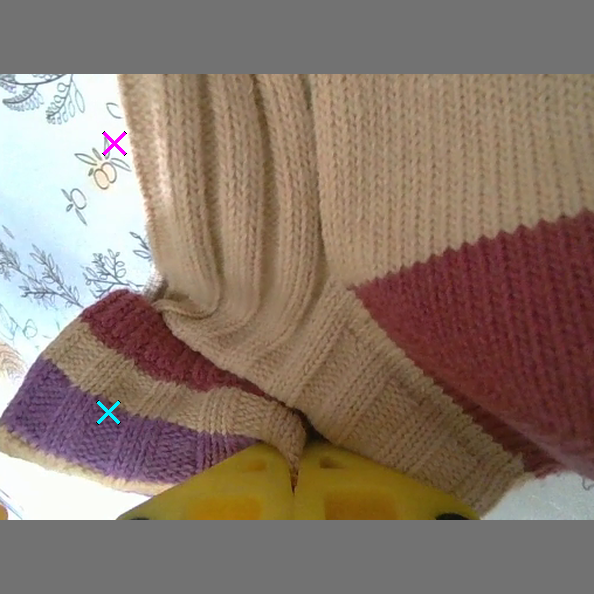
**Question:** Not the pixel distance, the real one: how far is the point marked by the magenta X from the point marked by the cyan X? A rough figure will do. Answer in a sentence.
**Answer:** The distance separating the point marked by the magenta X and the point marked by the cyan X is roughly 6 centimetres.

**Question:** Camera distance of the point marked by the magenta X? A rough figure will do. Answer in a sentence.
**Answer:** The range from the camera to the point marked by the magenta X is 10 centimetres.

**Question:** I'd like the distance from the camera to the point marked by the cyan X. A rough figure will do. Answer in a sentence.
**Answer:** The scene depth at the point marked by the cyan X is 9 centimetres.

